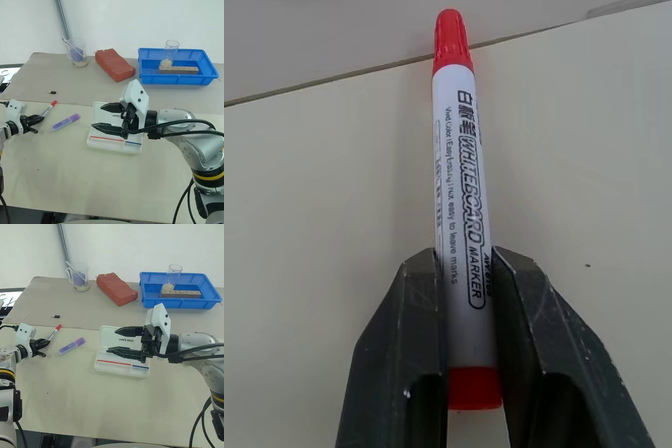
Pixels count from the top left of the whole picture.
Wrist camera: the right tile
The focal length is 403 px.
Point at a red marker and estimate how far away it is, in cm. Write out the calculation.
Location: (460, 209)
Edges: (435, 211), (488, 207)
Apparent size = sqrt((488 - 435)^2 + (211 - 207)^2) = 53 px
True size ≈ 1.3 cm
Depth = focal length * true size / apparent size = 403 * 1.3 / 53 = 9.9 cm
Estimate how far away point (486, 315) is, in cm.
8.4
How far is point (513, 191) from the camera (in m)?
0.113
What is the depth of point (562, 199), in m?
0.112
